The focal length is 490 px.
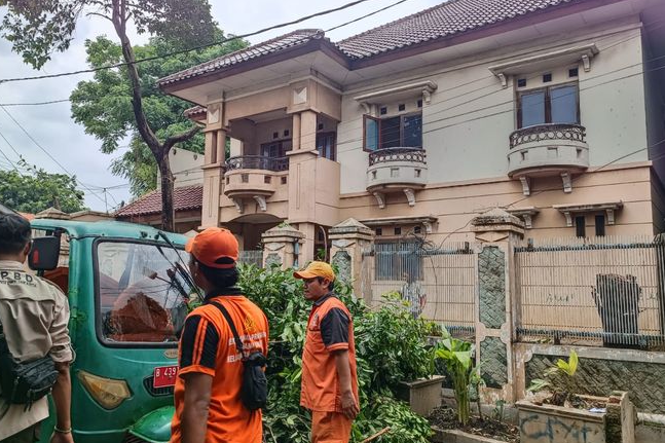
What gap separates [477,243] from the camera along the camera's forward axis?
6.98 metres

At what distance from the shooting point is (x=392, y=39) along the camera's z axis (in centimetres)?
1482

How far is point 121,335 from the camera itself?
333cm

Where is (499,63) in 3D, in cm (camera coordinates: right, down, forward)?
(418, -397, 1222)

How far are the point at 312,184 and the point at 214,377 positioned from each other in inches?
477

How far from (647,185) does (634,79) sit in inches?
92.0

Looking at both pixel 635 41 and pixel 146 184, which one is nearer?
pixel 635 41

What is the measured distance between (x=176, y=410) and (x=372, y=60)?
12743 mm

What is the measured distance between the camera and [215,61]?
16.5 meters

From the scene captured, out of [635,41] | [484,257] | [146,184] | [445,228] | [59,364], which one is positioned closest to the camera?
[59,364]

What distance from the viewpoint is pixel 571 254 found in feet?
21.3

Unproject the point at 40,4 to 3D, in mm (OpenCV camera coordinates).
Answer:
(-7614, -5659, 12881)

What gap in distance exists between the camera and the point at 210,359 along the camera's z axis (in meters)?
2.02

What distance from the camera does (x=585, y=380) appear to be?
234 inches

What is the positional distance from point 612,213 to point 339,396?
30.9 ft

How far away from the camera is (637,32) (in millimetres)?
10515

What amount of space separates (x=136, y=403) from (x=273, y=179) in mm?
11962

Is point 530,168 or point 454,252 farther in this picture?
point 530,168

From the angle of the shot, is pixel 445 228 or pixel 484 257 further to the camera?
pixel 445 228

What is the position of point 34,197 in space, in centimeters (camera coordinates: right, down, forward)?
(-1819, -144, 3016)

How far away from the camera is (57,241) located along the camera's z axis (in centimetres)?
316

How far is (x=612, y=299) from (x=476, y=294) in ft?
5.50

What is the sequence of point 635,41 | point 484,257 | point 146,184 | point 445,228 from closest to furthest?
point 484,257 < point 635,41 < point 445,228 < point 146,184
